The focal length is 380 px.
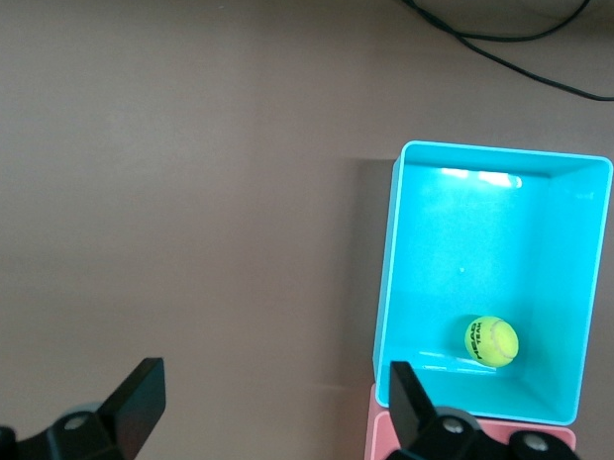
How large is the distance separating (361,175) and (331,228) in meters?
0.09

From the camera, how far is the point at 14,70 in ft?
1.81

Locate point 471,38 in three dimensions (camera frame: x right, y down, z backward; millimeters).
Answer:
(228, -266, -528)

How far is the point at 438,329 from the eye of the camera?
545 millimetres

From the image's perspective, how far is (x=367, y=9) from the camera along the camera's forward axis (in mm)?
529

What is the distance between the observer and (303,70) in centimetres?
53.7

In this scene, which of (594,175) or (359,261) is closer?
(594,175)

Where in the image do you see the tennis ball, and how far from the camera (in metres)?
[492, 340], 0.485 metres

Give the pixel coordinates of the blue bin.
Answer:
(398, 259)

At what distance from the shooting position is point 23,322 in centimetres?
57.4

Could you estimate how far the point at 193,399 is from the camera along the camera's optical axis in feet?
1.88

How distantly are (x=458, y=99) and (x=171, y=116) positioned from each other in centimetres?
40.5

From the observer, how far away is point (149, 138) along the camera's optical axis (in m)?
0.55

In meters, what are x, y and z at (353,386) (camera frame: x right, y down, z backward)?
(0.068, 0.230, -0.562)

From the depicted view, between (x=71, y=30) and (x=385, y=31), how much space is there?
448 mm

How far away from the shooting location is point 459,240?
537 millimetres

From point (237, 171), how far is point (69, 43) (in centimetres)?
30.5
